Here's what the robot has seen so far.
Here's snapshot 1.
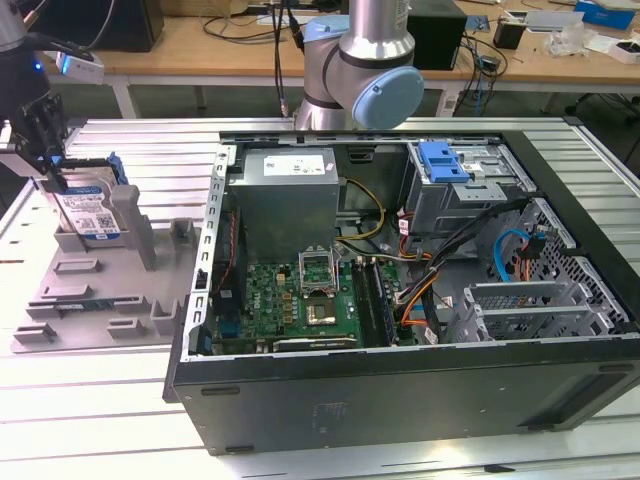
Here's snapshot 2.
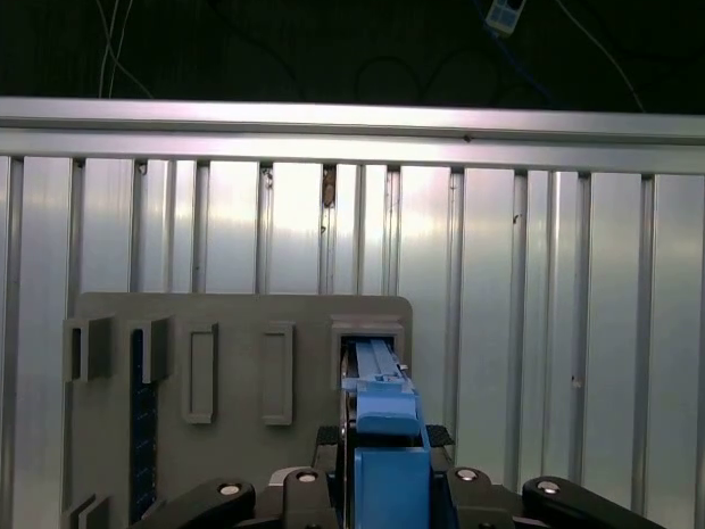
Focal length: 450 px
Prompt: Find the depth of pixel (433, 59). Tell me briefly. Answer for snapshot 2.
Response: Maybe 1112 mm.

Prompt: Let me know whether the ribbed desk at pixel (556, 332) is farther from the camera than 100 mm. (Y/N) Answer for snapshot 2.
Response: Y

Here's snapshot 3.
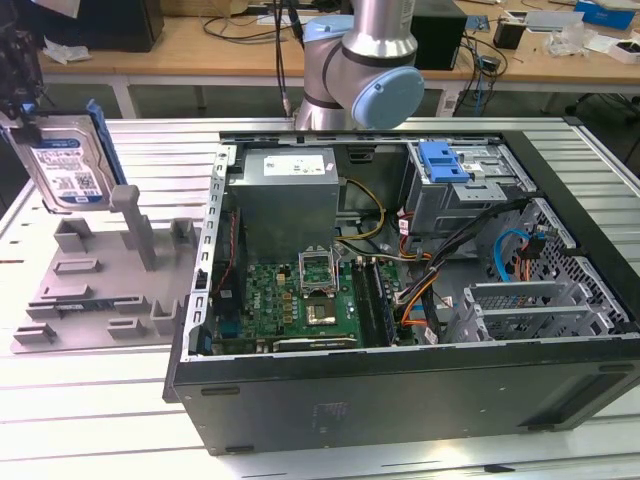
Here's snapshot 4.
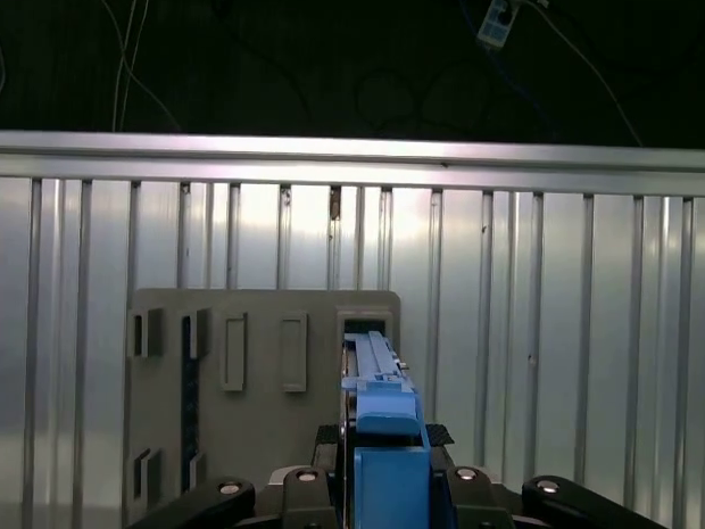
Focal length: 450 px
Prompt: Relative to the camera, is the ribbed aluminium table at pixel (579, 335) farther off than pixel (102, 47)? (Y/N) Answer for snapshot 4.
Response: N

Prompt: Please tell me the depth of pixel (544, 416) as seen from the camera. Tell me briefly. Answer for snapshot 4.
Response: That's 352 mm.

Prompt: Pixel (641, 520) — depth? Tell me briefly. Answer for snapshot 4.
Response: Maybe 97 mm.

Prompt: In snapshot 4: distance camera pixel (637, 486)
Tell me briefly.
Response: About 350 mm.

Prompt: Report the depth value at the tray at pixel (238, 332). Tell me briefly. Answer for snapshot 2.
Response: About 270 mm.

